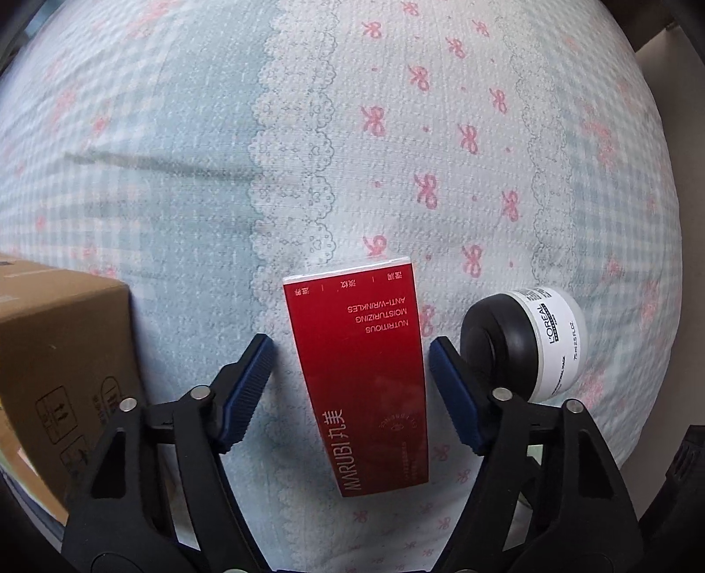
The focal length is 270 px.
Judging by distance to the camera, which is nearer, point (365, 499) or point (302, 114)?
point (302, 114)

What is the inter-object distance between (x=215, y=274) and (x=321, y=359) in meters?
0.066

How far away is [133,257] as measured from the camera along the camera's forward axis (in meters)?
0.107

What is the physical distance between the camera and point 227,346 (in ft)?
0.382

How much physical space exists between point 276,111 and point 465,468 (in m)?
0.234

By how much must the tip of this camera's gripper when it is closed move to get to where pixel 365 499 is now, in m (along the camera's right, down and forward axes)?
(0.008, 0.119, 0.003)

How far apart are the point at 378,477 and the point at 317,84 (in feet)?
0.573

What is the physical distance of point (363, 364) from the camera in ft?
0.271

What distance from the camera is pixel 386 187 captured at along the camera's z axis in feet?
0.367

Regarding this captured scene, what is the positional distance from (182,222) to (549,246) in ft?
0.617

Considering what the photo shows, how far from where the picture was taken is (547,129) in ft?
0.373

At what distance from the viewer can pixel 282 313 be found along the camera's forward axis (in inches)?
4.61

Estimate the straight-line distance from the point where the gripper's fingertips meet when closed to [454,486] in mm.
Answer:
137

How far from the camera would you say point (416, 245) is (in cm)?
11.6

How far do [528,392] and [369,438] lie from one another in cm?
6.2

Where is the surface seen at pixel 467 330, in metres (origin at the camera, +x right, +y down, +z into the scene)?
(0.052, 0.028, 0.114)

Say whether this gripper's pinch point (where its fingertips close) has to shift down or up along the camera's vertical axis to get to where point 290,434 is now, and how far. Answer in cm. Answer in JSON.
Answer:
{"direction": "down", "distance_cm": 5.4}

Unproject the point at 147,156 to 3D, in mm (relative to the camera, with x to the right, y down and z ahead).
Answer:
(-105, -58, 100)

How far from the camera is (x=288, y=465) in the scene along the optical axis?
0.415 ft

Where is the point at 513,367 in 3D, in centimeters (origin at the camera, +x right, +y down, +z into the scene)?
(5.7, 3.5, 8.1)

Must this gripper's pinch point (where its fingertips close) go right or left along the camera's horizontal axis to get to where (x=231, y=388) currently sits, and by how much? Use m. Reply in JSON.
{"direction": "left", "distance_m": 0.039}

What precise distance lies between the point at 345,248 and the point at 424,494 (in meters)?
0.173

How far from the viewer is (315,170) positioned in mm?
109

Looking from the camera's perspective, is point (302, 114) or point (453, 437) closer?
point (302, 114)
